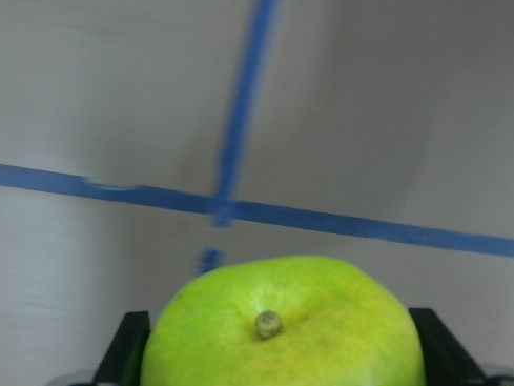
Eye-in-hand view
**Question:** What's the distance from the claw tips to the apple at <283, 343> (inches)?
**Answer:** 1.5 in

